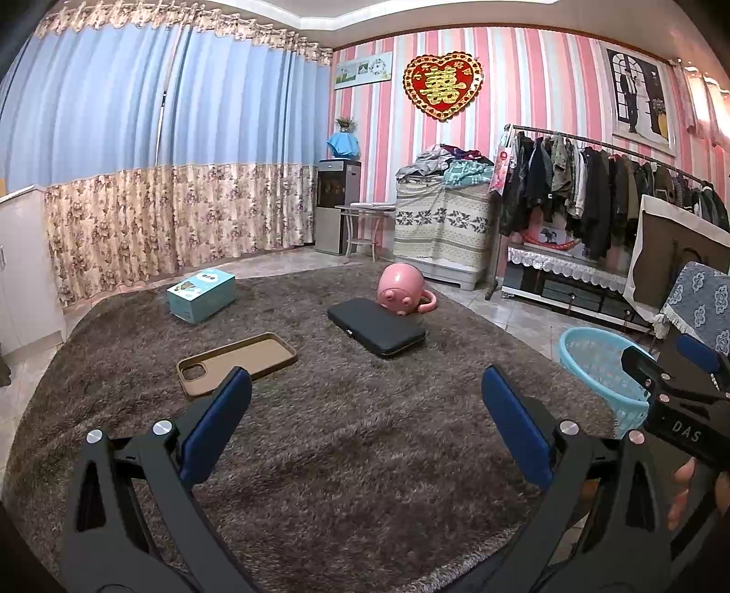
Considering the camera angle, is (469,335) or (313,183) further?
(313,183)

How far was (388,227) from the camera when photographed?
2.77 m

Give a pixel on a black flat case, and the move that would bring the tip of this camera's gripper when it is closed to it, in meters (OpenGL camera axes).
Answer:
(376, 326), offset (0.017, -0.017, -0.267)

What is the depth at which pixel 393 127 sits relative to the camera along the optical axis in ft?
8.41

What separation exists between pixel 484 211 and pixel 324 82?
2.49 meters

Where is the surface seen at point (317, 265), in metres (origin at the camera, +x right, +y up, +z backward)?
(-0.432, 0.229, -2.569)

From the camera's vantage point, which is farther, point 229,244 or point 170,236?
point 229,244

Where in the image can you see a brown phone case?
(237, 360)

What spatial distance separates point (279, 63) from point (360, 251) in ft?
7.58

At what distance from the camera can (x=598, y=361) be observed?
42.4 centimetres

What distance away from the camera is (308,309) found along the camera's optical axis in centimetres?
46.8

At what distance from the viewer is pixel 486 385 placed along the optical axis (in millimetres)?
103

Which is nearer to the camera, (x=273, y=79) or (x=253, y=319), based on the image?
(x=253, y=319)

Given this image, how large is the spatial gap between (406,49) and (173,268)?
3174 mm

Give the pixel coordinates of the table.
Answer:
(346, 438)

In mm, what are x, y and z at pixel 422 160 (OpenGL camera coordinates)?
(462, 1033, -2058)

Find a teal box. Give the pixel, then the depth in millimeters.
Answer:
(201,293), 388 millimeters

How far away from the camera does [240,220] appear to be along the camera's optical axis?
8.174 ft

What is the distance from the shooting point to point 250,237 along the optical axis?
263.8 cm

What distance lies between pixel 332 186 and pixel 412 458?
116.08 inches

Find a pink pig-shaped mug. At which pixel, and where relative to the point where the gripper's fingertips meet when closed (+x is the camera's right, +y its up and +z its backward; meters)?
[404, 291], offset (0.064, 0.032, -0.319)

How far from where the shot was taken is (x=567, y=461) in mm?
48
